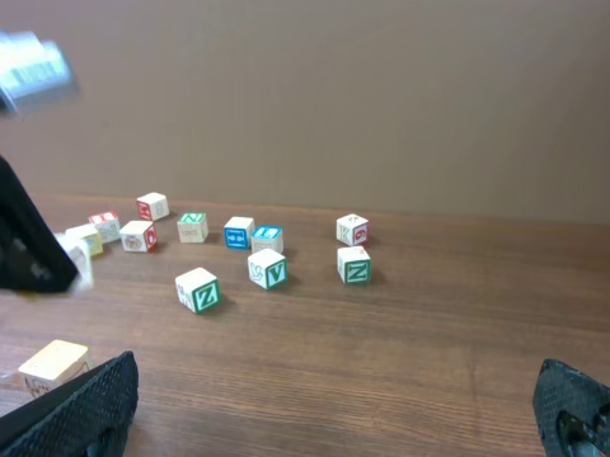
To move the pale cube at (197, 283) toward the middle of the image, do I slide it left or right?
A. right B. left
A

To move the view from the pale cube at (197, 283) over to the top block at (353, 226), should the frame pan left or right?
A. left B. right
B

